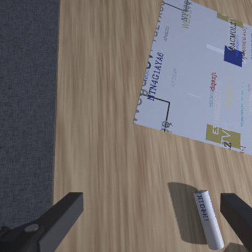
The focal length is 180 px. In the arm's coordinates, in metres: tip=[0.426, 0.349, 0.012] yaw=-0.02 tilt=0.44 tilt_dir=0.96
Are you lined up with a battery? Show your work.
Battery: at (208, 220)
Going straight down, the gripper lands at: (134, 194)
Gap right in the picture: about 0.067 m
Gap up in the picture: about -0.023 m
Picture right, in the arm's axes = (cos(yaw), sin(yaw)) = (cos(-0.02), sin(-0.02)) = (1.000, -0.020)
Picture up, in the arm's axes = (-sin(yaw), cos(yaw)) = (0.020, 1.000)
Move = gap right * picture right + gap up * picture up = 0.067 * (1.000, -0.020) + (-0.023) * (0.020, 1.000) = (0.067, -0.024) m
Target = tip + move = (0.426, 0.349) + (0.067, -0.024) = (0.493, 0.325) m
Distance to move = sqrt(0.067^2 + (-0.024)^2) = 0.071 m
Lined up (within 0.02 m)? 0.071 >= 0.02, so no
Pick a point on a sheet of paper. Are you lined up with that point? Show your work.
Sheet of paper: at (231, 86)
Going straight down, the gripper lands at: (134, 194)
Gap right in the picture: about 0.126 m
Gap up in the picture: about 0.132 m
Picture right, in the arm's axes = (cos(yaw), sin(yaw)) = (cos(-0.02), sin(-0.02)) = (1.000, -0.020)
Picture up, in the arm's axes = (-sin(yaw), cos(yaw)) = (0.020, 1.000)
Move = gap right * picture right + gap up * picture up = 0.126 * (1.000, -0.020) + 0.132 * (0.020, 1.000) = (0.129, 0.129) m
Target = tip + move = (0.426, 0.349) + (0.129, 0.129) = (0.555, 0.478) m
Distance to move = sqrt(0.129^2 + 0.129^2) = 0.182 m
Lined up (within 0.02 m)? 0.182 >= 0.02, so no
